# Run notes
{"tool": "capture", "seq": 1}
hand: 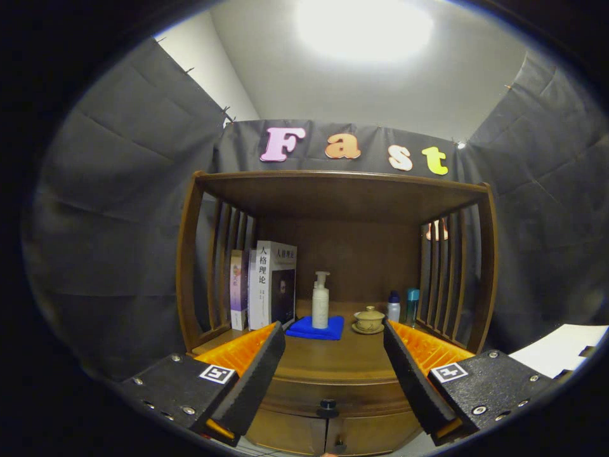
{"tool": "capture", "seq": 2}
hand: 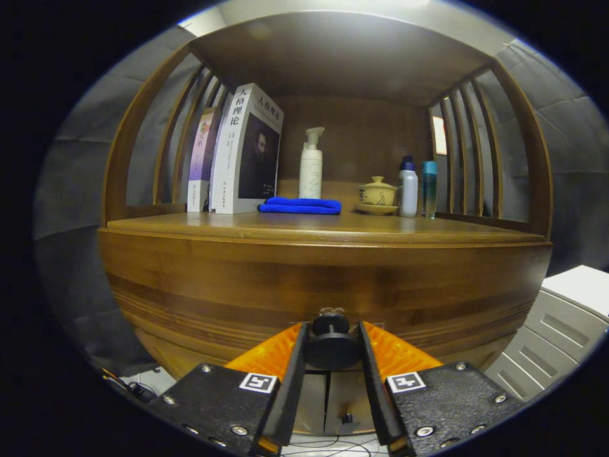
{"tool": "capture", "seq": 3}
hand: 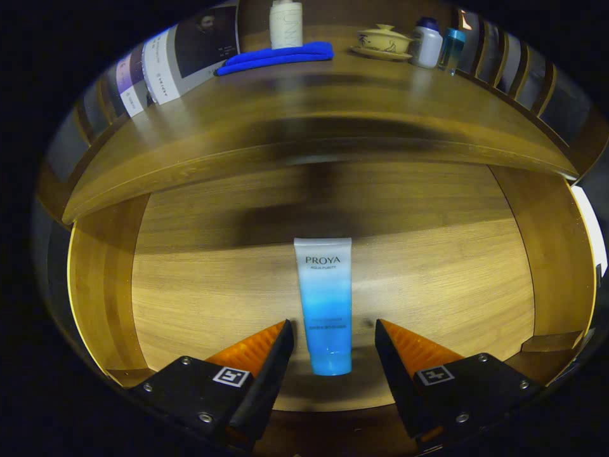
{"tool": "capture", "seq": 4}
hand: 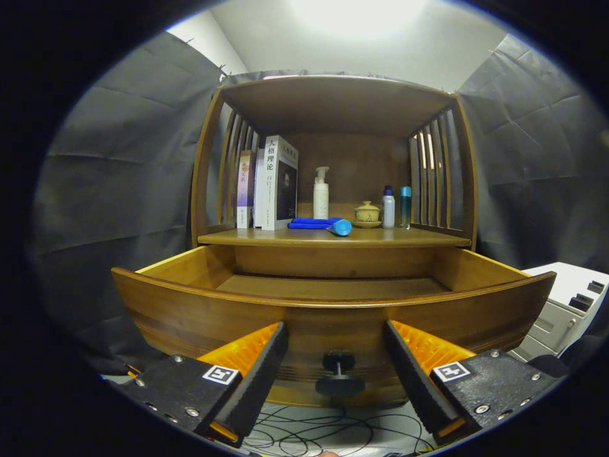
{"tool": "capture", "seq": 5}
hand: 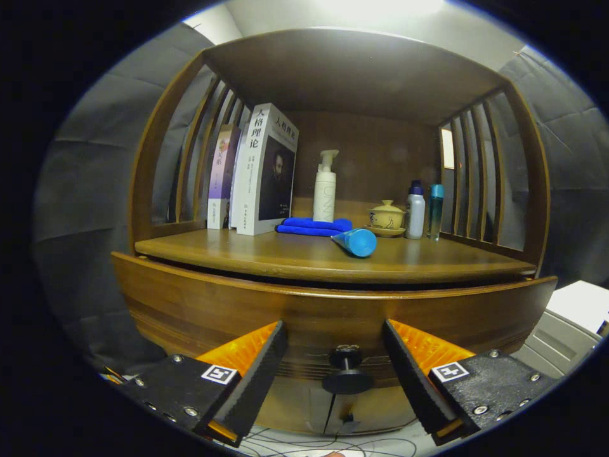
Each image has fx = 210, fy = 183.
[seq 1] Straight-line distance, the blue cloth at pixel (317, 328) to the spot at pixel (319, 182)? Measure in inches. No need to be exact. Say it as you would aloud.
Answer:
sixteen inches
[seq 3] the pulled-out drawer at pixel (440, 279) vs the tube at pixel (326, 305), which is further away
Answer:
the pulled-out drawer
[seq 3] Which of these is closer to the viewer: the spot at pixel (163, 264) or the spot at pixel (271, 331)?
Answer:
the spot at pixel (271, 331)
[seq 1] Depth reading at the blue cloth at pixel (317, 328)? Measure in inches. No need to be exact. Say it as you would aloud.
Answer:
nineteen inches
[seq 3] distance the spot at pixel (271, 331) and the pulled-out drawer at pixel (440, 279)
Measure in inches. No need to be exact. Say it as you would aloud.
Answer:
six inches
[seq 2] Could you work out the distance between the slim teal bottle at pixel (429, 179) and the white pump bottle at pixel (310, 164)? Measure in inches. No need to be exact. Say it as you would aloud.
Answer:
ten inches
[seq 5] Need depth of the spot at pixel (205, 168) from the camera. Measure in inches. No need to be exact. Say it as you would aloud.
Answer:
fourteen inches
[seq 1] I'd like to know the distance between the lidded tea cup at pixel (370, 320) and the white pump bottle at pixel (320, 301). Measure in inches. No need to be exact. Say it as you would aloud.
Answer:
five inches
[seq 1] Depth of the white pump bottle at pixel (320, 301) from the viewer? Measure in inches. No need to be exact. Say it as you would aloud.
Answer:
twenty inches
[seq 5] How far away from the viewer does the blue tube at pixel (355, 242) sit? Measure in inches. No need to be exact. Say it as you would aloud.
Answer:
nine inches
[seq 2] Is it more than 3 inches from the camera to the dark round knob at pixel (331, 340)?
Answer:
yep
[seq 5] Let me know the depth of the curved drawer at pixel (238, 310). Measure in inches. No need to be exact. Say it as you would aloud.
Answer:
six inches
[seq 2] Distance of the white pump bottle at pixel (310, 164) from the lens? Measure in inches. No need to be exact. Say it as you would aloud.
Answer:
fifteen inches
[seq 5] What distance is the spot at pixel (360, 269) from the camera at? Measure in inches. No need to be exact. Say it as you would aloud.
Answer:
seven inches
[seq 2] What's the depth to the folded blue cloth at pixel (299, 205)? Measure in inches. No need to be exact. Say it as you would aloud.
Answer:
fourteen inches
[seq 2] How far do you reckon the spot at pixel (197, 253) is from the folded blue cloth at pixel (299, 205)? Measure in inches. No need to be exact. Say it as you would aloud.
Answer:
nine inches
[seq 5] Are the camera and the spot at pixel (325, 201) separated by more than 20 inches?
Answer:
nope
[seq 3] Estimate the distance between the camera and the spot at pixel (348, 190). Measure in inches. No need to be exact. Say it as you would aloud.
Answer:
eight inches
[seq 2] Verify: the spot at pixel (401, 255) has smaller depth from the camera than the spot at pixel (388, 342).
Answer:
nope
